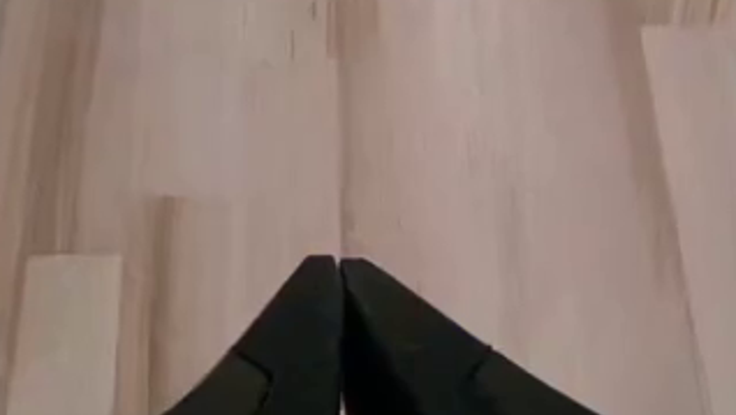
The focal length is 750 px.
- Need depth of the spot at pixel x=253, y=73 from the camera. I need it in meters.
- 0.335 m
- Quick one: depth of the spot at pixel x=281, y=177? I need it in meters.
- 0.322 m
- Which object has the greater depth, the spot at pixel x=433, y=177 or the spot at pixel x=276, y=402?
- the spot at pixel x=433, y=177
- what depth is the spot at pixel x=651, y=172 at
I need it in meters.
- 0.333 m
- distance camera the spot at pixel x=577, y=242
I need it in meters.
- 0.322 m
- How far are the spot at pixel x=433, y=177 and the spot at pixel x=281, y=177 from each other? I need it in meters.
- 0.065 m
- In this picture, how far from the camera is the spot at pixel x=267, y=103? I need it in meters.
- 0.331 m
